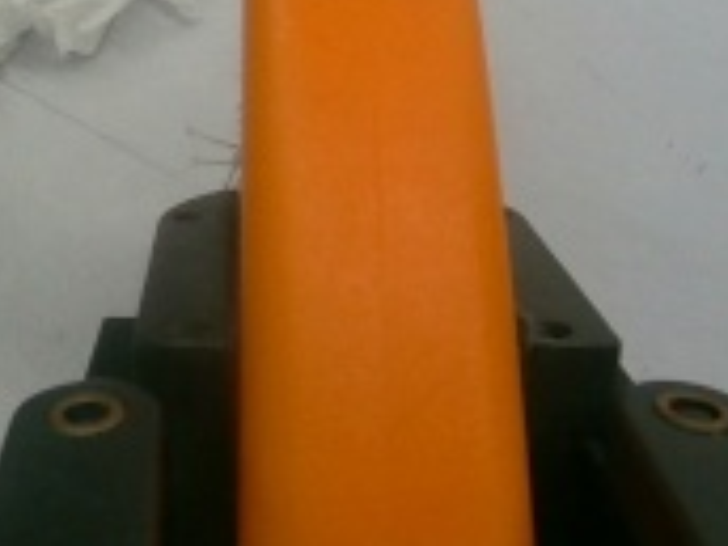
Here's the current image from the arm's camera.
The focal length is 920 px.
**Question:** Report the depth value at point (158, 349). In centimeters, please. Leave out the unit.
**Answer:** 7.7

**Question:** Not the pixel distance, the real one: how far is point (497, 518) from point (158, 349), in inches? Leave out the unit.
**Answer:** 1.2

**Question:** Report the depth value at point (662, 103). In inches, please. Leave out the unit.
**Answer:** 9.5

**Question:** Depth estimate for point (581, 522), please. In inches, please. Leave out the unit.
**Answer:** 3.2

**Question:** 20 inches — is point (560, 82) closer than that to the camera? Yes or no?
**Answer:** yes

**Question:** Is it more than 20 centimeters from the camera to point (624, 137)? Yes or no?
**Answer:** yes

